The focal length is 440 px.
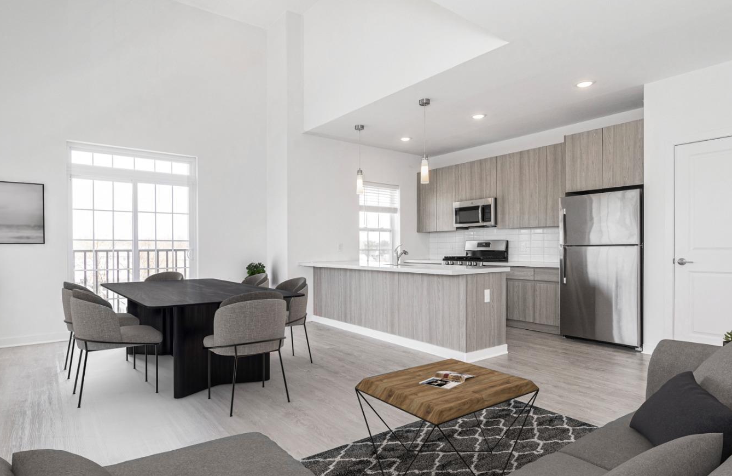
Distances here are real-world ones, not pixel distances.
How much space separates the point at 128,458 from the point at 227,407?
0.79m

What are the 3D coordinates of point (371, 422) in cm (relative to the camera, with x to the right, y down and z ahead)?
(3, 117, 280)

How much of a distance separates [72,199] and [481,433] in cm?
528

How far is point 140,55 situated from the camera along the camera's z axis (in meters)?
5.66

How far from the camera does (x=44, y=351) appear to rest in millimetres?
4604

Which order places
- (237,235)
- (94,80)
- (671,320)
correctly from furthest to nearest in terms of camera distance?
1. (237,235)
2. (94,80)
3. (671,320)

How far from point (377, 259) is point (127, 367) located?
421 cm

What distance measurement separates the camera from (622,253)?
4.67 metres

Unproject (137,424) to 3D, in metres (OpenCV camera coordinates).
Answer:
(-1.44, 1.18, 2.76)

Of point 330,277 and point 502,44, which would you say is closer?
point 502,44

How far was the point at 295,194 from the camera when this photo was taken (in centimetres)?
633

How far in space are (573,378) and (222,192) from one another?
16.2ft

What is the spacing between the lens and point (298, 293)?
150 inches

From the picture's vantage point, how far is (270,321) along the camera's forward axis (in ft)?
10.1

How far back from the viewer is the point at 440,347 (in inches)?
178

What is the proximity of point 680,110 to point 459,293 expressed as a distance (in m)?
2.70

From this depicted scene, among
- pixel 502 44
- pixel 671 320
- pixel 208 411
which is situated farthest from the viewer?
pixel 671 320

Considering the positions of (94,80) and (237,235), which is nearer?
(94,80)

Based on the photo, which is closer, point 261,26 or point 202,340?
point 202,340

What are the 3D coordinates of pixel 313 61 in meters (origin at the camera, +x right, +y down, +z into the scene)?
(-0.73, -2.43, 6.17)

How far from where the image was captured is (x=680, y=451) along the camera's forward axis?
3.06 ft

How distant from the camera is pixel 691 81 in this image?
165 inches

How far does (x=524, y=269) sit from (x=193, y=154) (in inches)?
186
